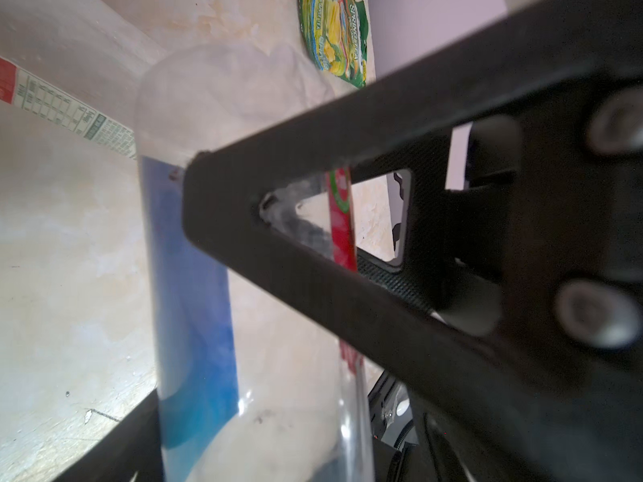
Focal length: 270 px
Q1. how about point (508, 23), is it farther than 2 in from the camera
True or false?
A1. False.

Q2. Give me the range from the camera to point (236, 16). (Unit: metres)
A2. It's roughly 0.265 m from the lens.

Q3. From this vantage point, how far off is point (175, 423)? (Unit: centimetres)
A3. About 6.9 cm from the camera.

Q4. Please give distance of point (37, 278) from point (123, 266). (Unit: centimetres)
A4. It's about 4.6 cm.

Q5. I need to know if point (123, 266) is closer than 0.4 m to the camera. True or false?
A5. True.

